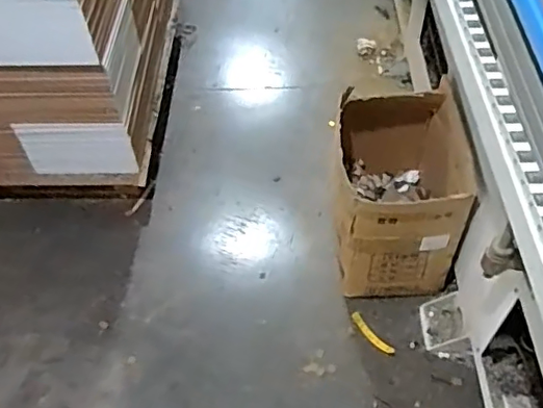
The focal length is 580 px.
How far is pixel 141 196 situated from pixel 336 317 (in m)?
0.90

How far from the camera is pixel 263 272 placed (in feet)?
6.85

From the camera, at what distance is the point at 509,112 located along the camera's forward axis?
3.827ft

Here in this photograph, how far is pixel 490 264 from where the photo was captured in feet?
4.18

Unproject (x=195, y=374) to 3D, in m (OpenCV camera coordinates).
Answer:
(-0.237, 0.528, 1.804)

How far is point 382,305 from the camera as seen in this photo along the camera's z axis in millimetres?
1912

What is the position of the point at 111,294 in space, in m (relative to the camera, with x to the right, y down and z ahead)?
(-0.548, 0.309, 1.994)

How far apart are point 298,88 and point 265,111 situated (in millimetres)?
426

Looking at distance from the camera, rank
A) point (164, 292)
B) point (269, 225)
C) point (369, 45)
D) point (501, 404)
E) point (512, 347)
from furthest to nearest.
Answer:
point (369, 45) > point (269, 225) > point (164, 292) > point (512, 347) > point (501, 404)

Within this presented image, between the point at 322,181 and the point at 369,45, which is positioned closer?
the point at 322,181

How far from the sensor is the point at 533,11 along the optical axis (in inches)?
49.71

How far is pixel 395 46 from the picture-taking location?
274.0cm

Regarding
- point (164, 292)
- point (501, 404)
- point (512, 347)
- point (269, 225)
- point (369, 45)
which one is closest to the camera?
point (501, 404)

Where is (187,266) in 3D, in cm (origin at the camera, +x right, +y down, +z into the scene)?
(-30.1, 22.6, 208.9)

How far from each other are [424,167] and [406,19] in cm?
84.4

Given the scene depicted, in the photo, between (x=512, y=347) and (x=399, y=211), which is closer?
(x=399, y=211)

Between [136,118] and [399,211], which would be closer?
[399,211]

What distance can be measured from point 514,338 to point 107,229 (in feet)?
4.76

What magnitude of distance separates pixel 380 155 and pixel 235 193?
575mm

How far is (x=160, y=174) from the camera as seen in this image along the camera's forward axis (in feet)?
7.66

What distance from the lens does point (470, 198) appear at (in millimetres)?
1574

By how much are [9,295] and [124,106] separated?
2.530ft

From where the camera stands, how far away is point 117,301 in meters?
1.97
